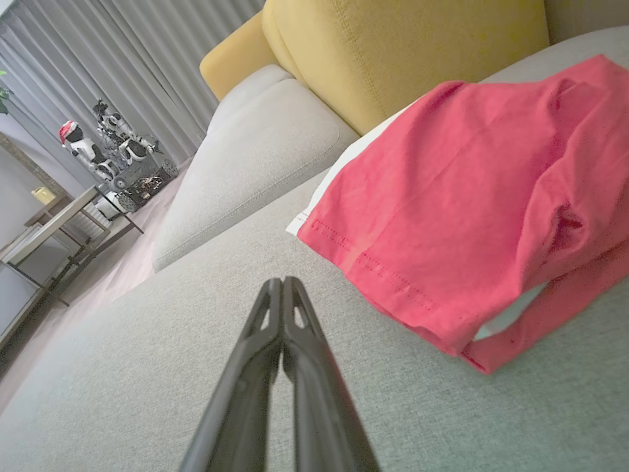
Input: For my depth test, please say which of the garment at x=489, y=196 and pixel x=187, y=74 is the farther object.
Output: Pixel x=187, y=74.
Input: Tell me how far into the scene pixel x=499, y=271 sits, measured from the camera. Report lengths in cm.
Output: 16.4 cm.
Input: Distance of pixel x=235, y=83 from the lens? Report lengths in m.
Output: 2.760 m.
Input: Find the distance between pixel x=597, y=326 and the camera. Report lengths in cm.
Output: 16.7 cm.
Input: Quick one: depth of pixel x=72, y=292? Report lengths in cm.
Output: 219.0 cm.
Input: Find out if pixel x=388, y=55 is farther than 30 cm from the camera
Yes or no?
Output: Yes.
